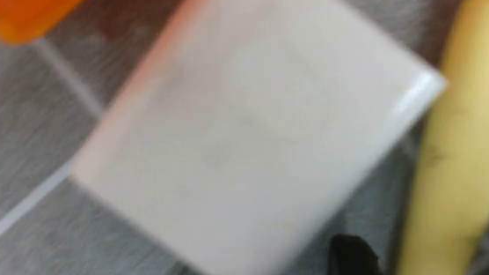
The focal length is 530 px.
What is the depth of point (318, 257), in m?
0.123
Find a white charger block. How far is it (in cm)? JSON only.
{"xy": [270, 96], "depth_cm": 8.9}
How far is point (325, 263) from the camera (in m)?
0.123
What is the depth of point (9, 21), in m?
0.104
